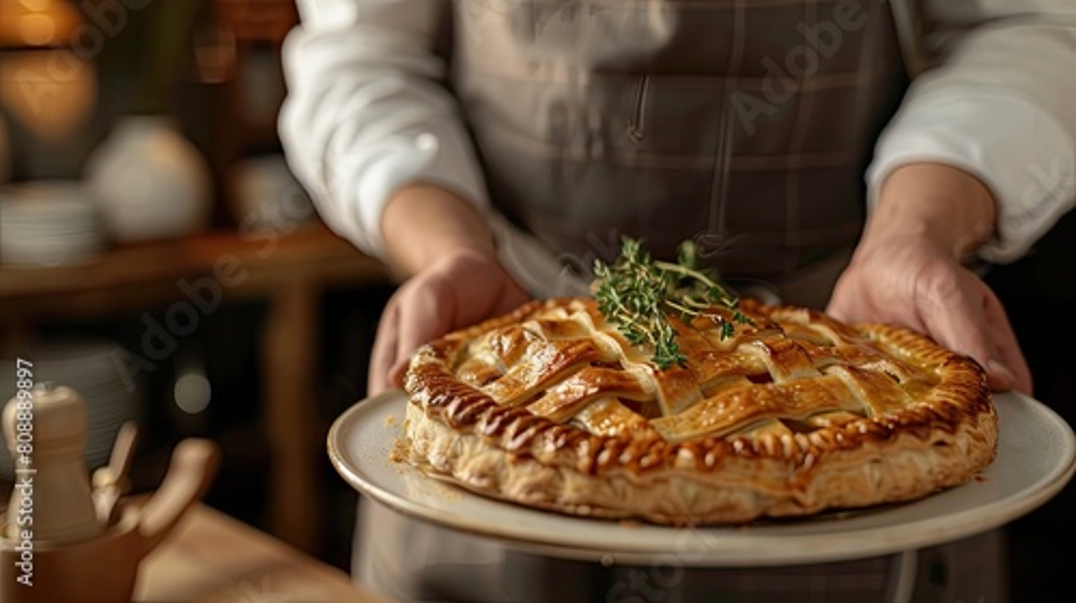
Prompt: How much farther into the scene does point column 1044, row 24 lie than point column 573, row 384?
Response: 23.6 centimeters.

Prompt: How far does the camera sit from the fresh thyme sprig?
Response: 89.4 centimeters.

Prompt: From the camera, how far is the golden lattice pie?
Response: 82.7 centimeters.

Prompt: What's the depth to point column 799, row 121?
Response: 109.3 centimeters.

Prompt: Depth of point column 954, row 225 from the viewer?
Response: 100.5 centimeters.

